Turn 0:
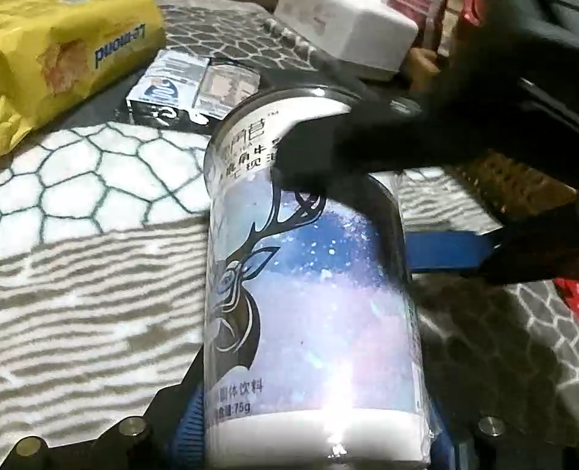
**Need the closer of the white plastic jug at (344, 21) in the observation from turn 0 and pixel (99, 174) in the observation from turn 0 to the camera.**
pixel (99, 174) in the observation from turn 0

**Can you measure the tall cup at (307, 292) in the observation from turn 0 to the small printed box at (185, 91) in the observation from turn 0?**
8.4 in

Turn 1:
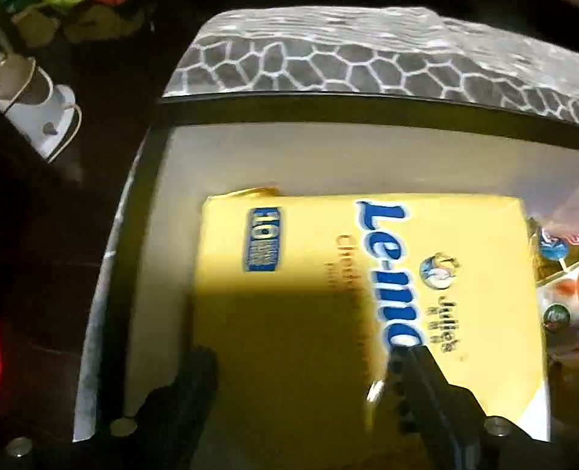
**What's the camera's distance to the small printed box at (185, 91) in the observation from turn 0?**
9.6 in

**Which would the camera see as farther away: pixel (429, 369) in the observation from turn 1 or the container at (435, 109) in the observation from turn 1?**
the container at (435, 109) in the observation from turn 1

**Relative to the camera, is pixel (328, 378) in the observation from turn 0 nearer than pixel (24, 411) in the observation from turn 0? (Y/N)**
Y

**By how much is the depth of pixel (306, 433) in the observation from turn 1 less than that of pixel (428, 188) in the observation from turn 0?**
6.0 in

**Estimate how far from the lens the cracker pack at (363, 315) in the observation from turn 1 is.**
5.5 in

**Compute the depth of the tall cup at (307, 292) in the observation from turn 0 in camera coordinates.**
3.2 in

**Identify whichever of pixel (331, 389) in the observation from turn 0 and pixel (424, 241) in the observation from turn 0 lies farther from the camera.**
pixel (424, 241) in the observation from turn 0

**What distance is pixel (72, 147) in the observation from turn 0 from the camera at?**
7.3 in

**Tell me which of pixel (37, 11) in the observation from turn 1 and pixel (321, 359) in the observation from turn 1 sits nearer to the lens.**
pixel (321, 359) in the observation from turn 1

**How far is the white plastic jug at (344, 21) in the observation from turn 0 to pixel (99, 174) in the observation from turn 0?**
12.6 in

